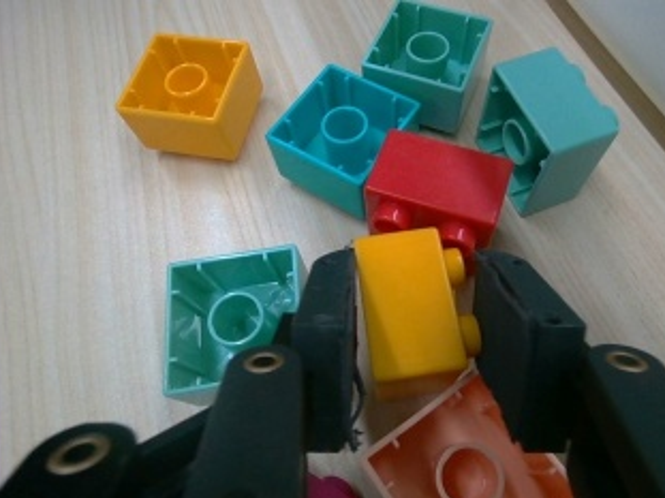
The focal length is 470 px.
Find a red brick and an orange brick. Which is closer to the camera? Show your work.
Red brick: at (439, 184), depth ≈ 10.8 cm
Orange brick: at (189, 95), depth ≈ 13.7 cm
Depths: 10.8 < 13.7
Closer: red brick
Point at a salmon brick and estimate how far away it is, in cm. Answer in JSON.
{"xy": [465, 467], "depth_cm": 9.1}
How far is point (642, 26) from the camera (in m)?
0.135
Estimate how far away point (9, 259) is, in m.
0.140
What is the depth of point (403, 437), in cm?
9.4
